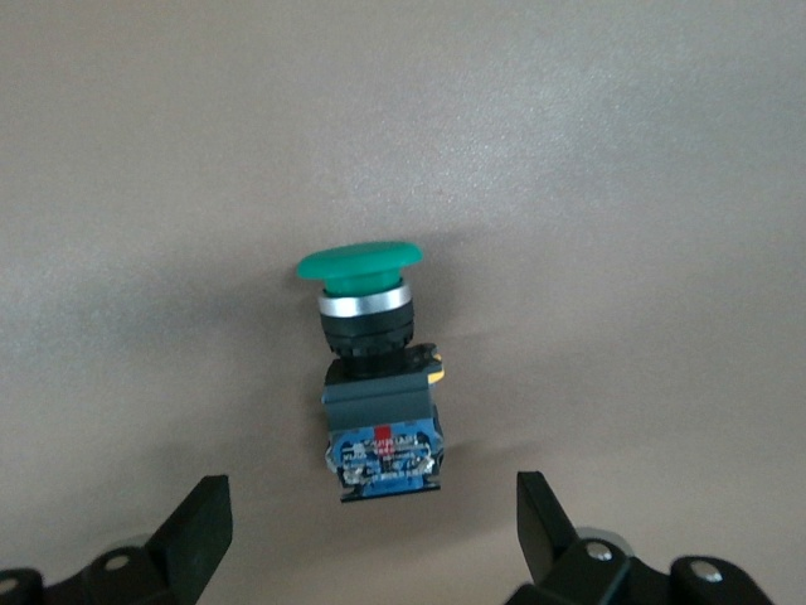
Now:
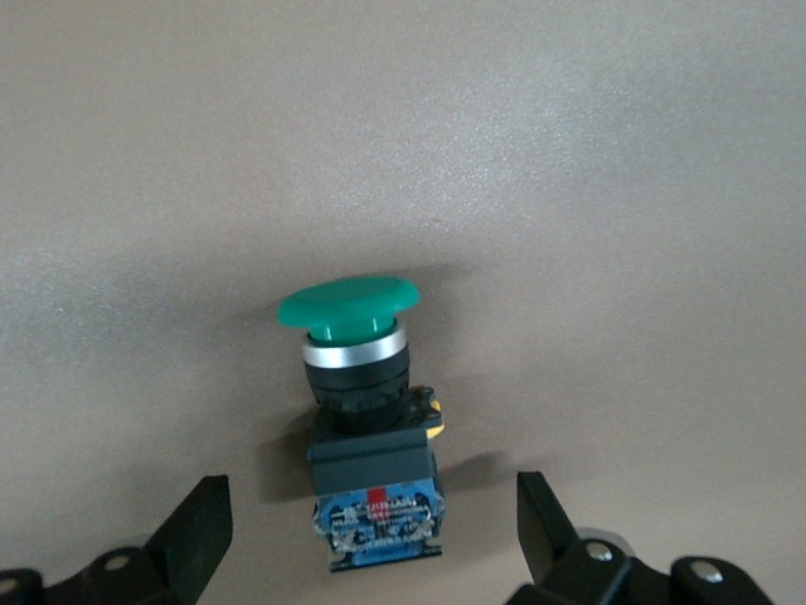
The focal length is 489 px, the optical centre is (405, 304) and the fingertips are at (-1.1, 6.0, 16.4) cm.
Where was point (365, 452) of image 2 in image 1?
[372, 394]
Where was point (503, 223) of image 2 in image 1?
[500, 195]
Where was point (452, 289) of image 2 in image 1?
[454, 255]
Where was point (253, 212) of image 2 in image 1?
[276, 183]
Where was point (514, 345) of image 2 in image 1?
[514, 321]
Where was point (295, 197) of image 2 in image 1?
[313, 170]
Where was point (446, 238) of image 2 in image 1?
[449, 209]
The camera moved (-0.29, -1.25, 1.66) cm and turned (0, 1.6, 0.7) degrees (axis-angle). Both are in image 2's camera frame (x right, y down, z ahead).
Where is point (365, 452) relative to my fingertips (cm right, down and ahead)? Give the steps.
Match in image 1: (372, 394)
Lens distortion: small
Without the rotation = (372, 394) rotated by (0, -1.6, -0.7) degrees = (359, 395)
Disparity in y = 395 - 452 = -57 px
Pixels from centre = 395 - 304 = 91 px
Depth = (focal length × move down - pixels from centre × move ahead) / disparity = (489 × (-1.25) - 91 × 1.66) / (-57) = (-611.25 - 151.06) / (-57) = -762.31 / (-57) = 13.4 cm
Right of the camera = (x - centre x) × depth / focal length = (365 - 405) × 13.4 / 489 = -1.1 cm
Down from the camera = (y - centre y) × depth / focal length = (452 - 304) × 13.4 / 489 = 4.1 cm
From the fingertips = (right, down, depth) - fingertips = (-1.1, 4.1, 13.4) - (-1.1, 6.0, 16.4) = (0.0, -1.9, -3.0) cm
Between the fingers? no
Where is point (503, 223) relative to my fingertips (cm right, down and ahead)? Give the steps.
Match in image 1: (500, 195)
Lens distortion: small
Without the rotation = (500, 195) rotated by (0, -1.6, -0.7) degrees = (485, 194)
Disparity in y = 194 - 223 = -29 px
Pixels from centre = 194 - 304 = -110 px
Depth = (focal length × move down - pixels from centre × move ahead) / disparity = (489 × (-1.25) - (-110) × 1.66) / (-29) = (-611.25 - (-182.6)) / (-29) = -428.65 / (-29) = 14.8 cm
Right of the camera = (x - centre x) × depth / focal length = (503 - 405) × 14.8 / 489 = 3.0 cm
Down from the camera = (y - centre y) × depth / focal length = (223 - 304) × 14.8 / 489 = -2.5 cm
From the fingertips = (right, down, depth) - fingertips = (3.0, -2.5, 14.8) - (-1.1, 6.0, 16.4) = (4.1, -8.5, -1.6) cm
Between the fingers? no
